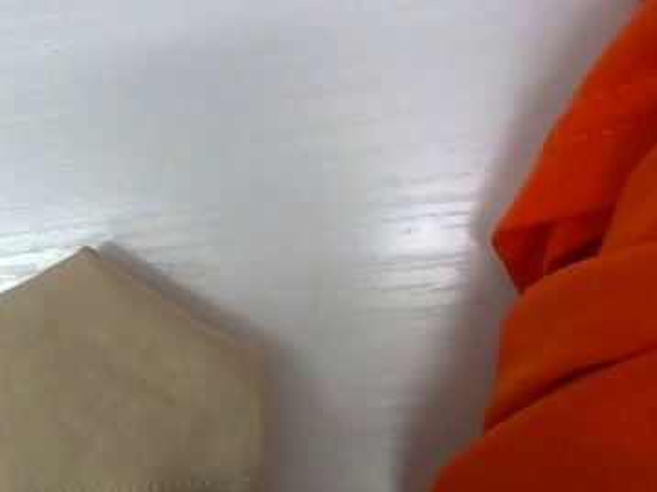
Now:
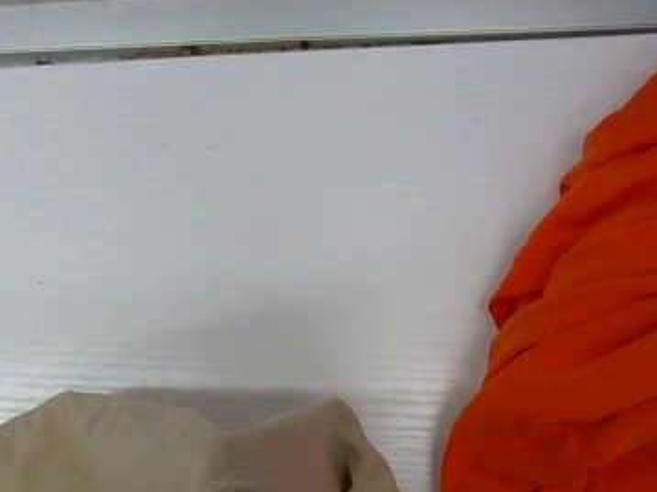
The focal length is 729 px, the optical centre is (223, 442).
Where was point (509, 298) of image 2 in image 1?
[533, 225]
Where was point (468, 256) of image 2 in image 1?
[448, 133]
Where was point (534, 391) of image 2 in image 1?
[609, 475]
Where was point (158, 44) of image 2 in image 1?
out of view
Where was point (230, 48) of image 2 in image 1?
out of view
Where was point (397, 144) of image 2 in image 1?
out of view
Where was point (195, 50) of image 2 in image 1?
out of view
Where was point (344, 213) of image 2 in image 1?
[193, 68]
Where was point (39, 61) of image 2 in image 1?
out of view
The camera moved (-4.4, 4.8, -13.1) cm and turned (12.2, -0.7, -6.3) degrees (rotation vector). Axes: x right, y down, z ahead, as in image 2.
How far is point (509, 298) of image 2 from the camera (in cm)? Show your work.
Same point in image 1: (533, 225)
Lens distortion: small
Corrected for the turn = (533, 225) rotated by (-12.2, 0.7, 6.3) degrees = (546, 419)
Parallax in y = 419 - 298 = 121 px
Pixels from centre = 419 - 442 = -23 px
Depth = (focal length · move down - pixels from centre · move ahead) / parallax = (729 · 4.8 - (-23) · (-13.1)) / 121 = (3499.2 - 301.3) / 121 = 3197.9 / 121 = 26.4 cm
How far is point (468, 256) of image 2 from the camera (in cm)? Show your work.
Same point in image 1: (448, 133)
Lens distortion: small
Corrected for the turn = (448, 133) rotated by (-12.2, 0.7, 6.3) degrees = (467, 327)
Parallax in y = 327 - 256 = 71 px
Pixels from centre = 327 - 442 = -115 px
Depth = (focal length · move down - pixels from centre · move ahead) / parallax = (729 · 4.8 - (-115) · (-13.1)) / 71 = (3499.2 - 1506.5) / 71 = 1992.7 / 71 = 28.1 cm
